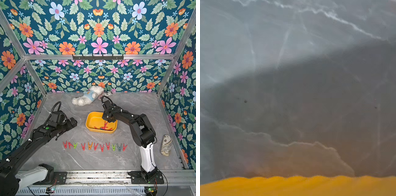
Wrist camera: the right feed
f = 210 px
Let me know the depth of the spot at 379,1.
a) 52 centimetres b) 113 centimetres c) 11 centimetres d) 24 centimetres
c
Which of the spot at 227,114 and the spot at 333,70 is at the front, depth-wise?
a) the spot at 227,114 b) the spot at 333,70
b
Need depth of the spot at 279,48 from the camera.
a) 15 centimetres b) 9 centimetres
a
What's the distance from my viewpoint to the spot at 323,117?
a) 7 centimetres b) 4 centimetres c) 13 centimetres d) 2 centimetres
c
